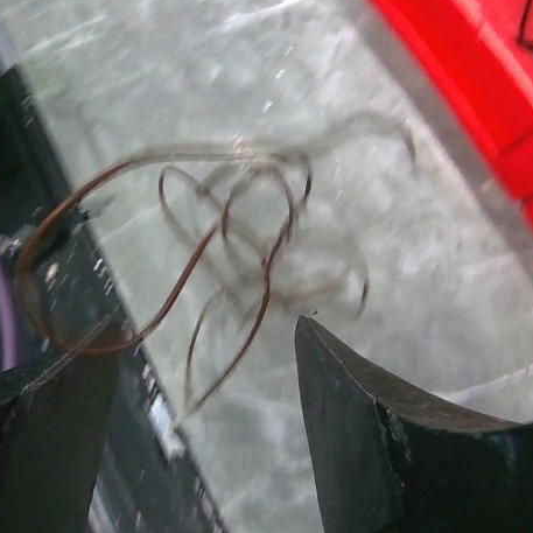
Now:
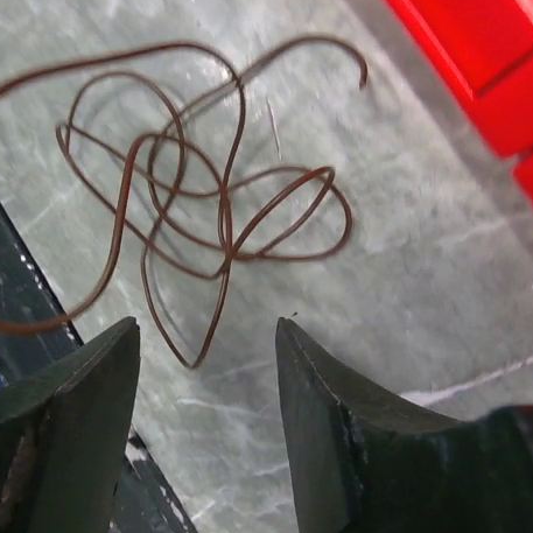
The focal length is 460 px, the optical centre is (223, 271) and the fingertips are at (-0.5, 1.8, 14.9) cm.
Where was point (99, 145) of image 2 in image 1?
[184, 177]
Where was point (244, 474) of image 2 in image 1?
[277, 465]
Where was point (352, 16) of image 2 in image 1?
[406, 98]
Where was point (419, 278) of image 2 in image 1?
[445, 296]
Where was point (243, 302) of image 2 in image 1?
[292, 311]
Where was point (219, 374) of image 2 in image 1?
[265, 372]
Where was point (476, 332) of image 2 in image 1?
[489, 343]
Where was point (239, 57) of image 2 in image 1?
[312, 119]
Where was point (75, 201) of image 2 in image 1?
[154, 219]
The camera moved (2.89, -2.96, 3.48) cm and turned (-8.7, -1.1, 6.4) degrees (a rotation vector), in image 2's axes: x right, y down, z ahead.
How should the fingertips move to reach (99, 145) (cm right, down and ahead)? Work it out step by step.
Match in image 1: (184, 177)
Lens distortion: small
Corrected for the turn = (184, 177) rotated by (8.7, 1.1, -6.4) degrees = (177, 106)
Disparity in x = 177 − 99 = 78 px
Pixels from centre = 177 − 223 = -46 px
Depth = (focal length × move right − pixels from centre × move ahead) ÷ disparity = (460 × 2.89 − (-46) × 3.48) ÷ 78 = (1329.4 − (-160.08)) ÷ 78 = 1489.48 ÷ 78 = 19.1 cm
Right of the camera = (x − centre x) × depth ÷ focal length = (99 − 223) × 19.1 ÷ 460 = -5.1 cm
Down from the camera = (y − centre y) × depth ÷ focal length = (145 − 271) × 19.1 ÷ 460 = -5.2 cm
From the fingertips = (right, down, depth) − fingertips = (-5.1, -5.2, 19.1) − (-0.5, 1.8, 14.9) = (-4.6, -7.0, 4.2) cm
Between the fingers? no
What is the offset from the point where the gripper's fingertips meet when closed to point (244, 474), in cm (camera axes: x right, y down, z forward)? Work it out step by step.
Match in image 1: (277, 465)
Lens distortion: small
Corrected for the turn = (277, 465) rotated by (8.7, 1.1, -6.4) degrees = (300, 380)
Disparity in y = 380 − 474 = -94 px
Pixels from centre = 380 − 271 = 109 px
Depth = (focal length × move down − pixels from centre × move ahead) ÷ disparity = (460 × (-2.96) − 109 × 3.48) ÷ (-94) = (-1361.6 − 379.32) ÷ (-94) = -1740.92 ÷ (-94) = 18.5 cm
Right of the camera = (x − centre x) × depth ÷ focal length = (244 − 223) × 18.5 ÷ 460 = 0.8 cm
Down from the camera = (y − centre y) × depth ÷ focal length = (474 − 271) × 18.5 ÷ 460 = 8.2 cm
From the fingertips = (right, down, depth) − fingertips = (0.8, 8.2, 18.5) − (-0.5, 1.8, 14.9) = (1.3, 6.4, 3.6) cm
Between the fingers? no
